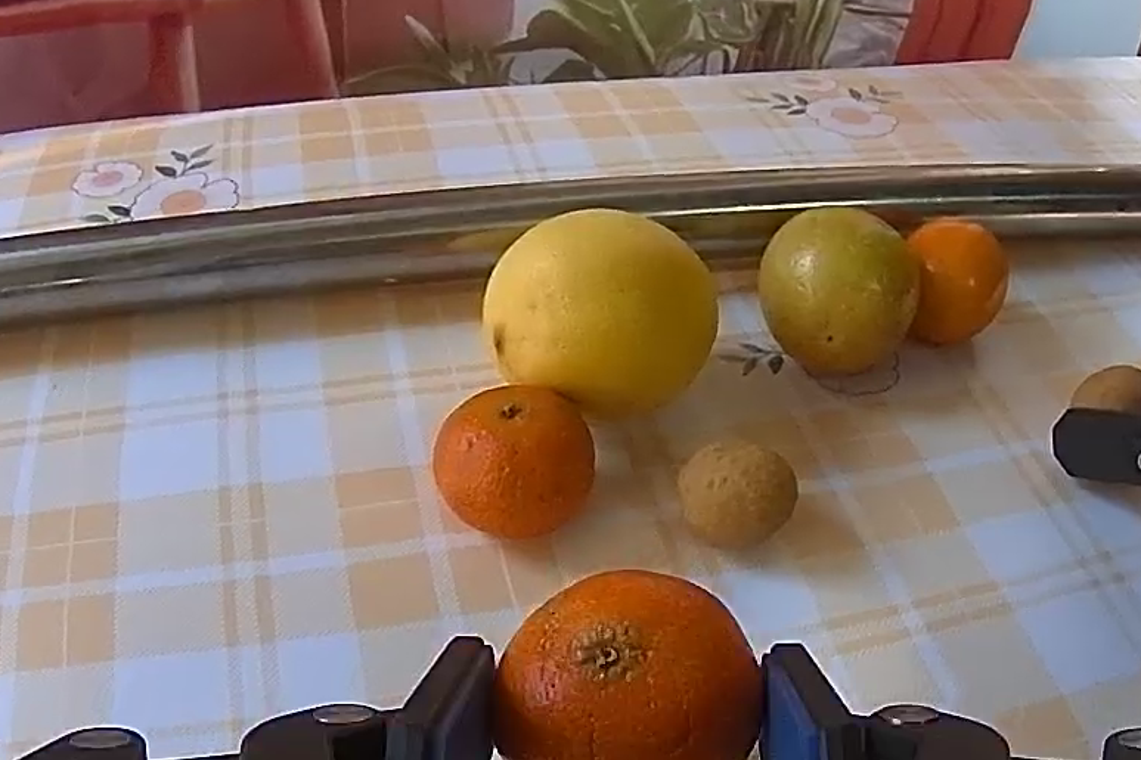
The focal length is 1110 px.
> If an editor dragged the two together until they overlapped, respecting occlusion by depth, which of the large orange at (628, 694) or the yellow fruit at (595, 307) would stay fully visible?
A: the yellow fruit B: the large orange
B
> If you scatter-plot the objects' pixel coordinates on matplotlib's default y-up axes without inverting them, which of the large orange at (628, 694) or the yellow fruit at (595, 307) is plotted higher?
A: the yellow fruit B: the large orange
B
